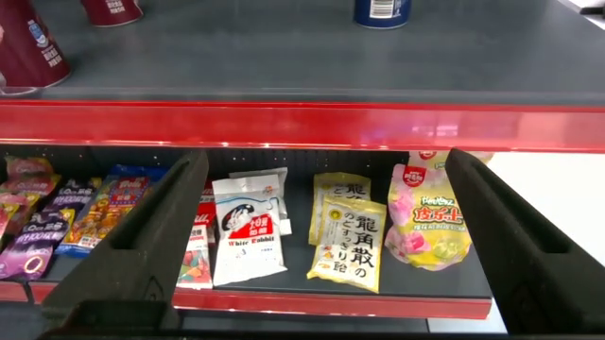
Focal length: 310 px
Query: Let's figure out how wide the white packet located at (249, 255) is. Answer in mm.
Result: 117 millimeters.
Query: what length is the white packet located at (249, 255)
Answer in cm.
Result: 21.0 centimeters.
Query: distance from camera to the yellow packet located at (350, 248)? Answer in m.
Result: 0.609 meters.
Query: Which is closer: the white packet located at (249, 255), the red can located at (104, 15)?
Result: The red can.
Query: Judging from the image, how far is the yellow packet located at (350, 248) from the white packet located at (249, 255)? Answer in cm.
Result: 19.5 centimeters.
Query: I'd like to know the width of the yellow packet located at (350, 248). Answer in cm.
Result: 12.1 centimeters.
